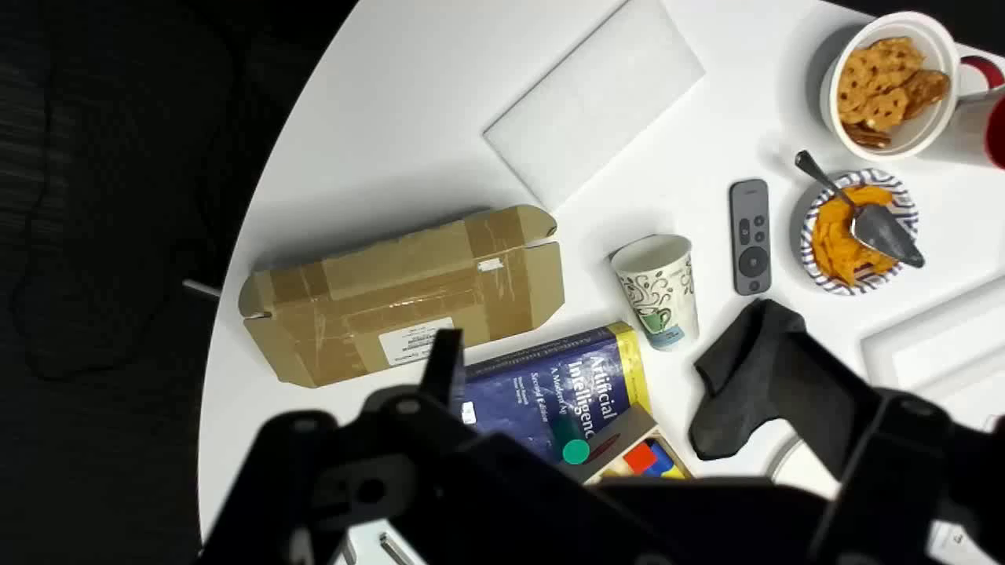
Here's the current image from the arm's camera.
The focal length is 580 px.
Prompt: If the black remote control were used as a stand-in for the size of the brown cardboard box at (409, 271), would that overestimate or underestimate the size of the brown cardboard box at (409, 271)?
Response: underestimate

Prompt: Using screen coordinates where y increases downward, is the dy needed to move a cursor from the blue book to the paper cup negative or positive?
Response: negative

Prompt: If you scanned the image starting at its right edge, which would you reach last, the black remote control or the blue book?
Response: the blue book

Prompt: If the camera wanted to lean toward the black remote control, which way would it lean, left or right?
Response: right

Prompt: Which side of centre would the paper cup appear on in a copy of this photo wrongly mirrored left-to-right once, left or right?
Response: left

